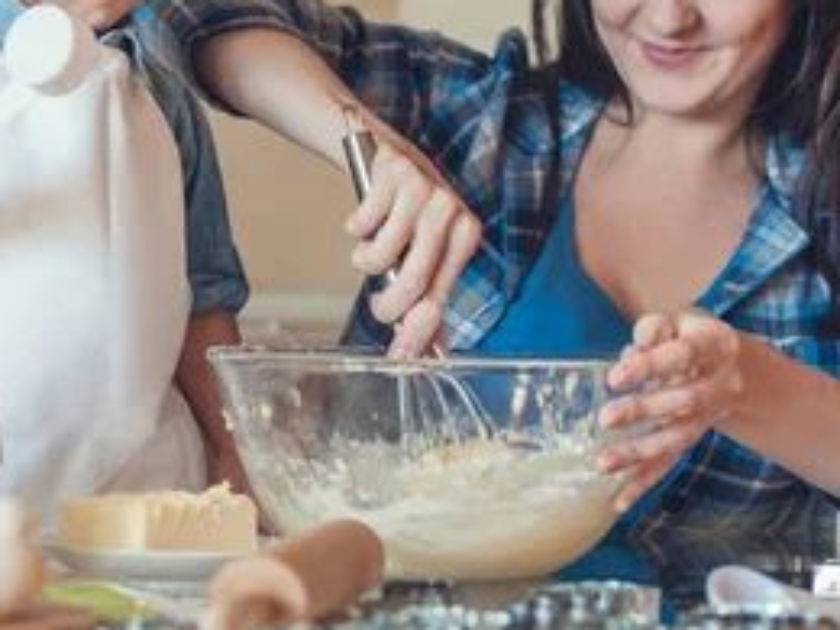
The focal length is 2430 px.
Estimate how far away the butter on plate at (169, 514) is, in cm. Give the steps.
Edge pixels: (57, 518), (257, 518)
Actual size ≈ 8.2 cm
Size in pixels = 257 - 57 = 200 px
Depth = focal length × actual size / size in pixels = 2430 × 8.2 / 200 = 99.6 cm
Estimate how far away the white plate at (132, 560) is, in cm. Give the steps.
Edge pixels: (42, 539), (247, 550)
Actual size ≈ 8.1 cm
Size in pixels = √((247 - 42)² + (550 - 539)²) = 205 px
Depth = focal length × actual size / size in pixels = 2430 × 8.1 / 205 = 96.0 cm
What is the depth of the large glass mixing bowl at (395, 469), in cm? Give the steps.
Edge pixels: (240, 461), (619, 479)
Actual size ≈ 16.5 cm
Size in pixels = √((619 - 240)² + (479 - 461)²) = 379 px
Depth = focal length × actual size / size in pixels = 2430 × 16.5 / 379 = 105.8 cm
